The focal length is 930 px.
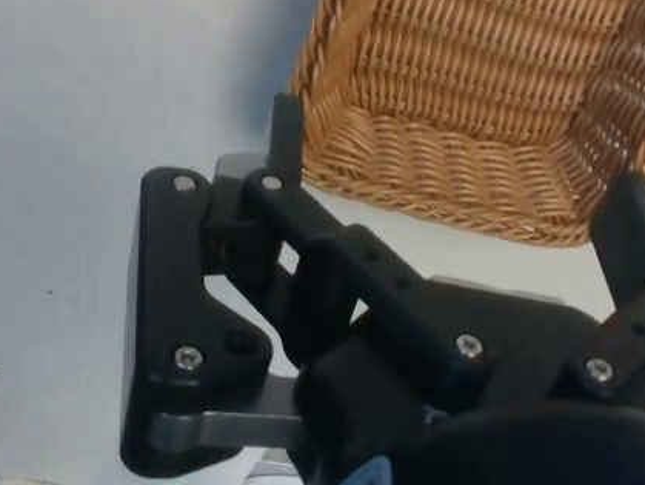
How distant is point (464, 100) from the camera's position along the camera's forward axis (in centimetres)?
51.9

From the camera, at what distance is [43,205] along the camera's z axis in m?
0.570

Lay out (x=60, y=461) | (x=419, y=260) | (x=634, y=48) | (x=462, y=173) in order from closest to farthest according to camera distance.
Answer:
1. (x=634, y=48)
2. (x=462, y=173)
3. (x=419, y=260)
4. (x=60, y=461)

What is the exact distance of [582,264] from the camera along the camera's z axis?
600 mm

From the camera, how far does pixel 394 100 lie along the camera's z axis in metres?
0.519

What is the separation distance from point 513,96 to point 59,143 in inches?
10.18

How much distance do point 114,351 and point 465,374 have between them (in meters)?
0.530

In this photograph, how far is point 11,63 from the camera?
20.37 inches

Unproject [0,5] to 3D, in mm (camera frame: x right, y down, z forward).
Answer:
(-167, -123, 499)

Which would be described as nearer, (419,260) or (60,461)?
(419,260)

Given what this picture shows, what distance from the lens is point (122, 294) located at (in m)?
0.610

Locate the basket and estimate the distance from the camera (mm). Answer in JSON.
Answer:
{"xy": [519, 36], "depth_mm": 496}

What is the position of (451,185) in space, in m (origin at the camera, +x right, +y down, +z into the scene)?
(0.071, -0.031, 0.510)

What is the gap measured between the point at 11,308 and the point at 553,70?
1.215ft

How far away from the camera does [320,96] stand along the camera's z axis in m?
0.480

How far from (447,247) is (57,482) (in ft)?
1.163

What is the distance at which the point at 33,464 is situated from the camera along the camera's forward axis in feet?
2.297

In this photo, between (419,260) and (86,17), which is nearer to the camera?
(86,17)
